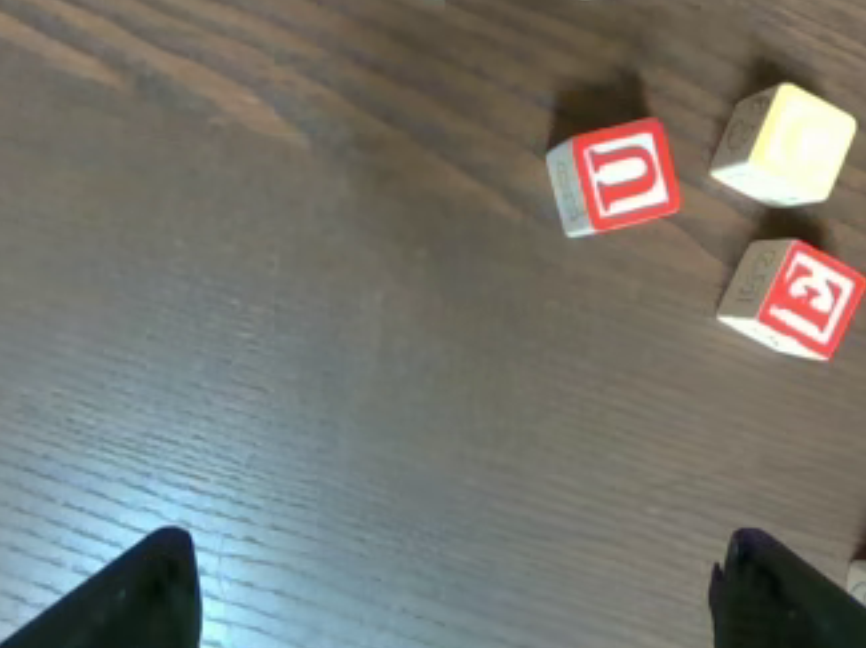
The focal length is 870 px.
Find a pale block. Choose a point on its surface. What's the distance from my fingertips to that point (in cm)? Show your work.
Where the fingertips would meet: at (443, 580), depth ≈ 9.5 cm
Pale block: at (784, 145), depth ≈ 27.4 cm
Ahead = object depth - fingertip depth = 27.4 - 9.5 = 17.9 cm
Right of the fingertips ≈ 10.6 cm
Down from the fingertips ≈ -7.4 cm
Total distance = √(ahead² + right² + down²) = √(17.9² + 10.6² + (-7.4)²) = 22.1 cm
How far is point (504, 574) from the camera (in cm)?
29.0
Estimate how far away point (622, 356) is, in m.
0.297
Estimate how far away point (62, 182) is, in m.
0.271
